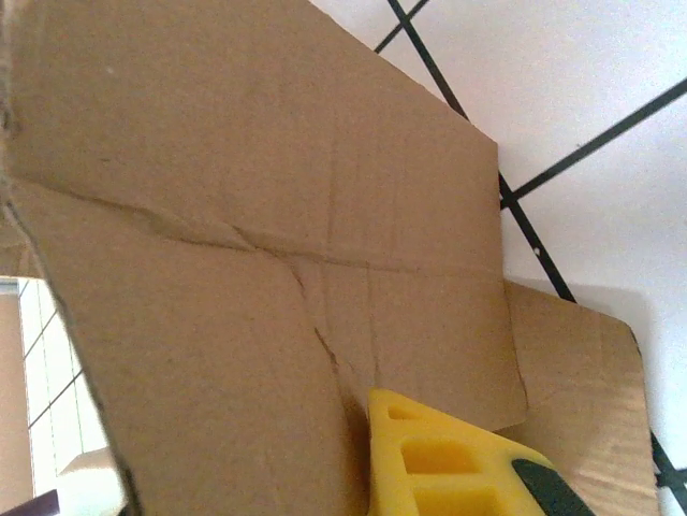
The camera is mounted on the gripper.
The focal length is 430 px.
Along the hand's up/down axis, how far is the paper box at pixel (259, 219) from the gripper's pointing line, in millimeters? 44 millimeters up
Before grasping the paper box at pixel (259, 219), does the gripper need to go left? yes
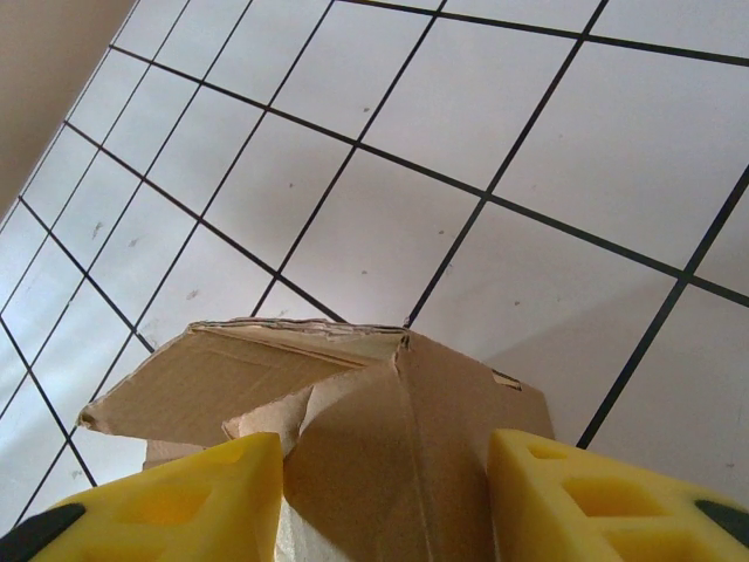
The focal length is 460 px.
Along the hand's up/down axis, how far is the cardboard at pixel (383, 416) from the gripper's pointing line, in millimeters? 17 millimeters up
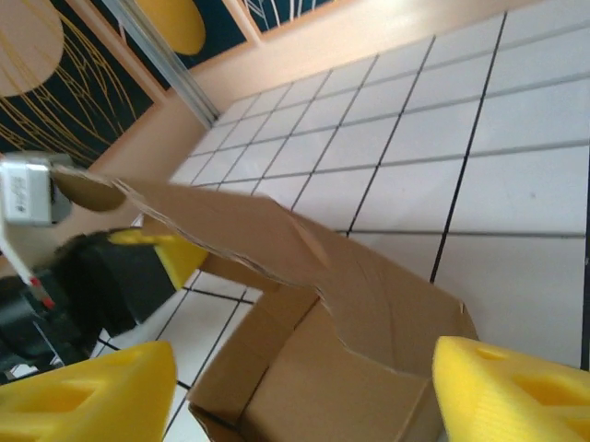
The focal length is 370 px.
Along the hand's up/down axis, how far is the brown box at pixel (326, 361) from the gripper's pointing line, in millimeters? 159 millimeters down
